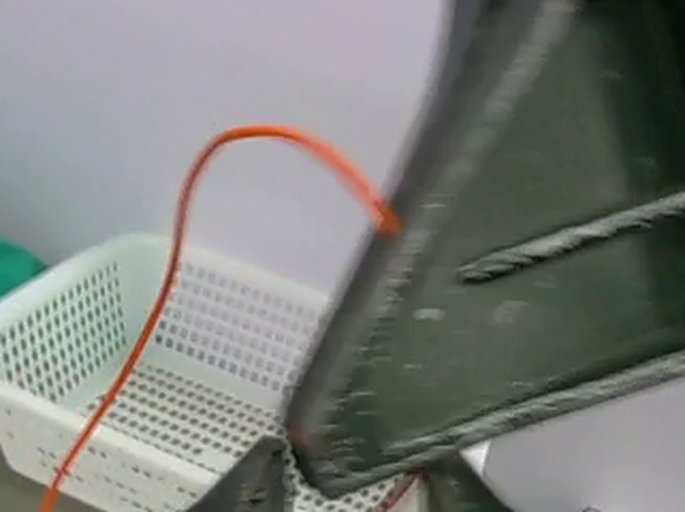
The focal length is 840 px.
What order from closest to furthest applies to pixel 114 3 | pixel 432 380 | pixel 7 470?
pixel 432 380 → pixel 7 470 → pixel 114 3

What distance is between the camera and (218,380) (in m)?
0.734

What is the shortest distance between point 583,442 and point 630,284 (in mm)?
603

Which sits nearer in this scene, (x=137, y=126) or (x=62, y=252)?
(x=137, y=126)

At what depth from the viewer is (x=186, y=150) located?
709 mm

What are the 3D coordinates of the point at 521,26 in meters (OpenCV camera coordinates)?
(0.026, -0.033, 0.124)

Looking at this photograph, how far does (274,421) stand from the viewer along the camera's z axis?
0.709 meters

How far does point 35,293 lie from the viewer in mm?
611

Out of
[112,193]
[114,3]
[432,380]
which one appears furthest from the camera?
[112,193]

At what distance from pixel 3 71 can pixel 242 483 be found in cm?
70.0

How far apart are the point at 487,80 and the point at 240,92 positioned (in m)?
0.571

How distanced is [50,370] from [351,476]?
57.1 cm

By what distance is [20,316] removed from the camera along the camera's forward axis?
0.594 m

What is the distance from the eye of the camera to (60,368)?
64.6 cm

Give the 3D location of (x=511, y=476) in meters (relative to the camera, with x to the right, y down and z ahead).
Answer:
(0.149, 0.195, 0.719)

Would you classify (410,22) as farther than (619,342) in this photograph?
Yes

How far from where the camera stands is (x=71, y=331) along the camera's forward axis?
2.155 ft

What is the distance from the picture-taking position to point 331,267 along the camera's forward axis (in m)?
0.710

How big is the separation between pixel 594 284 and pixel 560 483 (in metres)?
0.632

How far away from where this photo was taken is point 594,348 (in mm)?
125

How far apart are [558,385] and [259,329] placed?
0.614 metres

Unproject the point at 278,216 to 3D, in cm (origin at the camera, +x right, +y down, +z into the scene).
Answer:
(-5.4, -3.2, 70.8)

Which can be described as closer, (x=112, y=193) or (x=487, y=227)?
(x=487, y=227)
